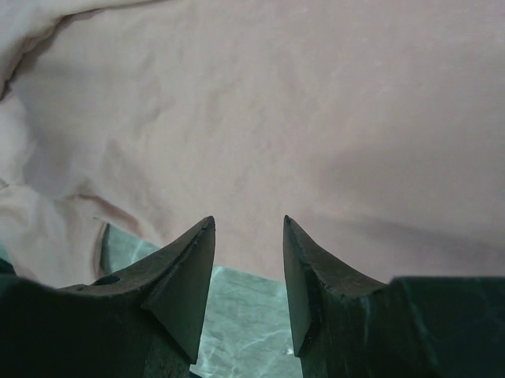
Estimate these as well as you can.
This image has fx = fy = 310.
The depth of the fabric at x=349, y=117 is 185 mm.
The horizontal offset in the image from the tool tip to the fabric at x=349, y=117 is 59 mm to the right.
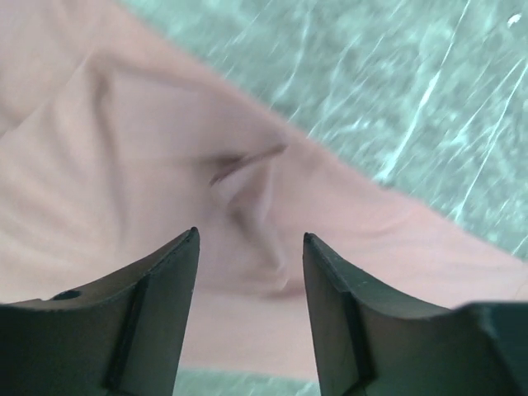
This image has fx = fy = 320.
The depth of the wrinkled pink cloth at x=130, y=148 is 204 mm.
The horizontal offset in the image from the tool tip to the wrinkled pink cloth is 79 mm to the left.
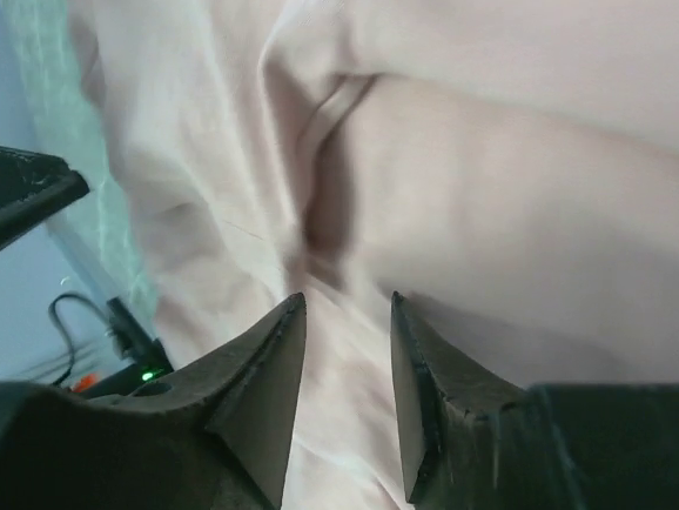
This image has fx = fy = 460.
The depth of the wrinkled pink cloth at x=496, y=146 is 104 mm.
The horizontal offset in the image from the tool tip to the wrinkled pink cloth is 35 mm to the right.
